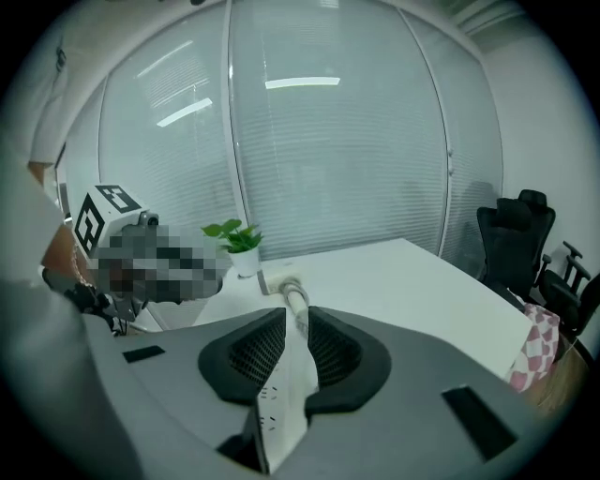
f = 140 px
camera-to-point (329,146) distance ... 50.8cm.
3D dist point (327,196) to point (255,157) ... 33.8cm.
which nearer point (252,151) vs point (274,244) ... Point (252,151).
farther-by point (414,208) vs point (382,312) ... 33.4cm.
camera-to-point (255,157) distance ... 50.9cm.
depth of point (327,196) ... 57.9cm.
